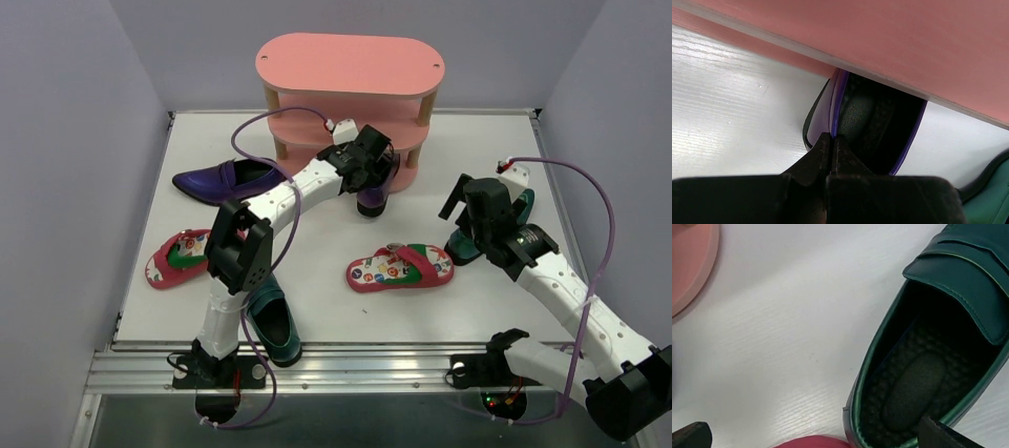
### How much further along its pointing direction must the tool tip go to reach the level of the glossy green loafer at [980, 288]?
0.110 metres.

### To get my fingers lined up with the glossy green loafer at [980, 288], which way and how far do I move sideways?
0.103 metres to the right.

